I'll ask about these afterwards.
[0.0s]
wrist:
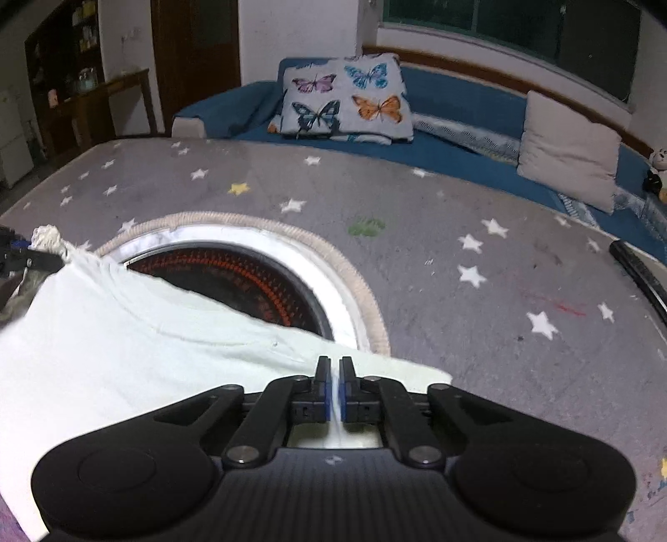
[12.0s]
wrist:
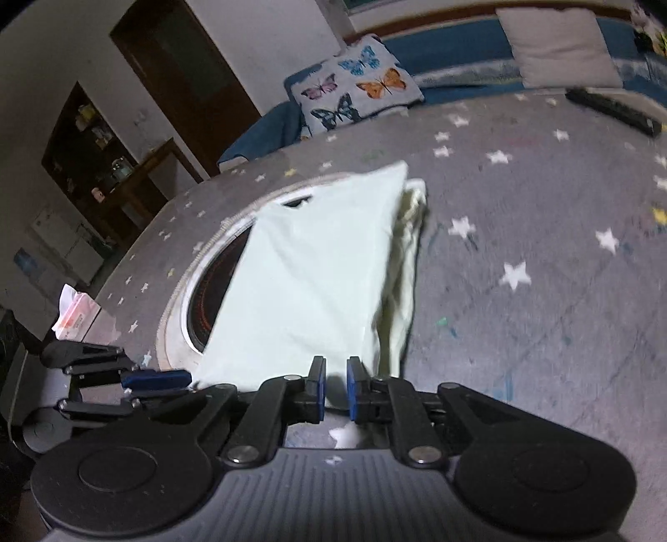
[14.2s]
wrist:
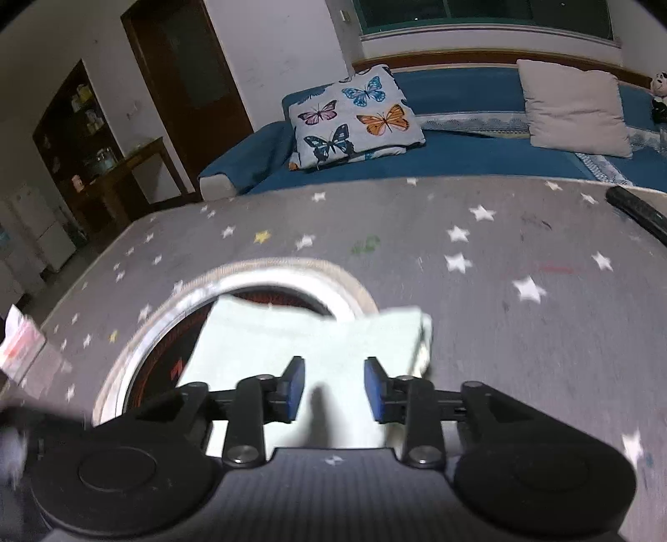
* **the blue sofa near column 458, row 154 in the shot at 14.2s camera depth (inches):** 46
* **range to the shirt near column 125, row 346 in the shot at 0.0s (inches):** 7
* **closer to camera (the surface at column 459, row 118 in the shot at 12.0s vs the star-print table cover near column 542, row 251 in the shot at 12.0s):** star-print table cover near column 542, row 251 in the shot at 12.0s
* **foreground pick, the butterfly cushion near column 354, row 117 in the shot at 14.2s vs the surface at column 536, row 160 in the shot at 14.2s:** surface at column 536, row 160 in the shot at 14.2s
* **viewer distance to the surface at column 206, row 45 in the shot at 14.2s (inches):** 62
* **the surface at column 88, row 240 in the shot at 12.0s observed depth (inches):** 138
